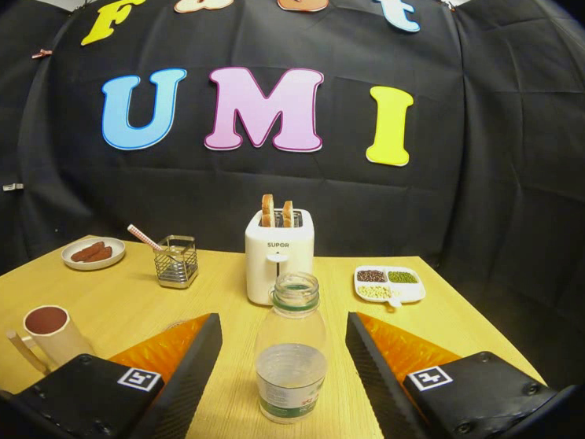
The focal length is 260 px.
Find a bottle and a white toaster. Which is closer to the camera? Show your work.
Bottle: pixel (289, 348), depth ≈ 14.7 cm
White toaster: pixel (278, 246), depth ≈ 42.2 cm
Compare the depths: 14.7 < 42.2
Closer to the camera: bottle
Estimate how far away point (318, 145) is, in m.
0.730
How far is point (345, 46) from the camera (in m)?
0.668
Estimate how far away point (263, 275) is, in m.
0.434
